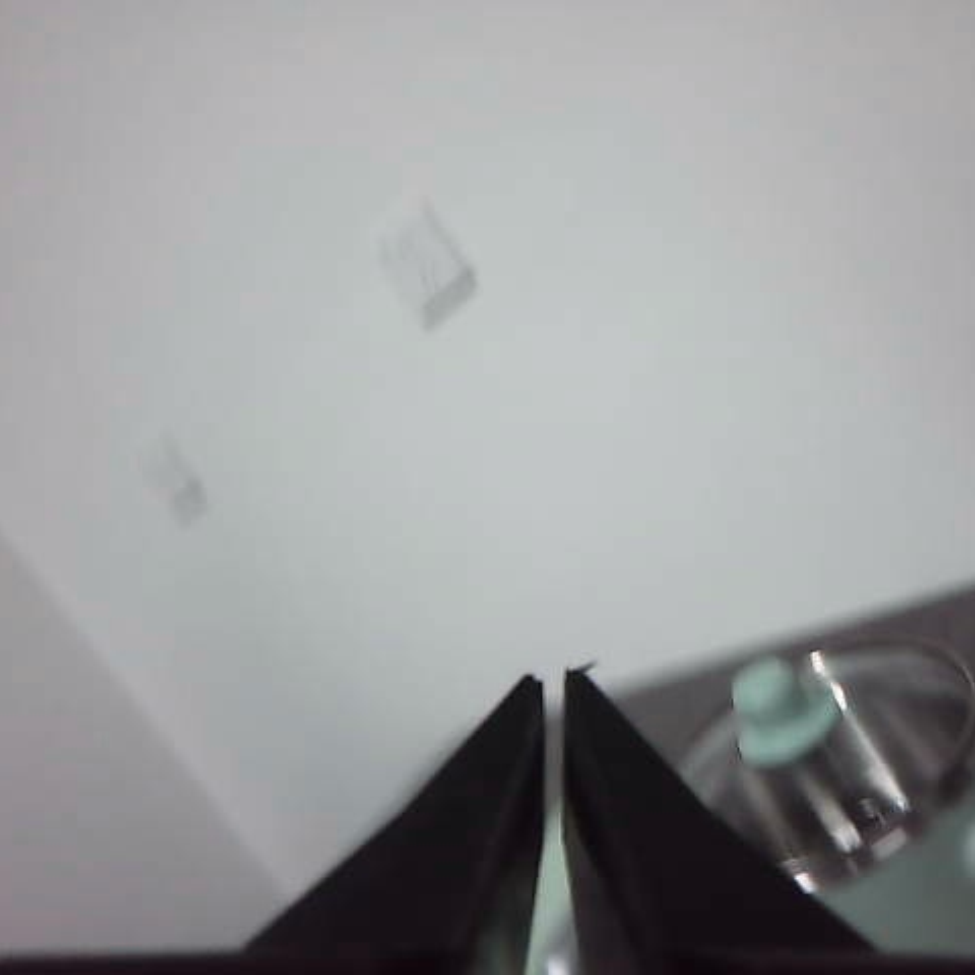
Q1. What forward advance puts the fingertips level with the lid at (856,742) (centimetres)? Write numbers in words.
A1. Twenty-five centimetres.

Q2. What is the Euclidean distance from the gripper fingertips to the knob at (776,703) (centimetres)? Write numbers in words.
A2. Thirty centimetres.

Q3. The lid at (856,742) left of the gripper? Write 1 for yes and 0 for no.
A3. 0

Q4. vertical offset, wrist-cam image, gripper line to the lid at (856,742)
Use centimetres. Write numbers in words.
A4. Down by twenty centimetres.

